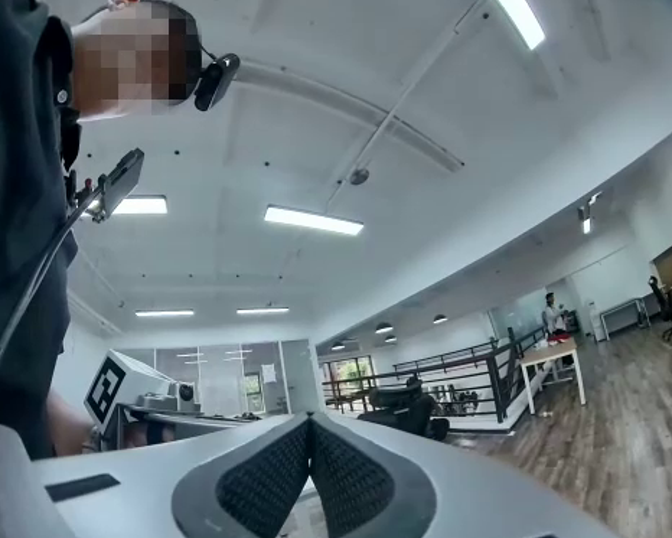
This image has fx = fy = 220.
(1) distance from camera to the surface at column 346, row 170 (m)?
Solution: 2.932 meters
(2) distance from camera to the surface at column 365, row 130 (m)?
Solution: 2.460 meters
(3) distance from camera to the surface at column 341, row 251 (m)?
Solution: 4.632 meters
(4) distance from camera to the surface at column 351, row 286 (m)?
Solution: 4.984 meters
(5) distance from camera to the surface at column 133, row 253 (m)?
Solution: 3.001 meters
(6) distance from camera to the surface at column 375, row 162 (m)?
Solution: 2.867 meters
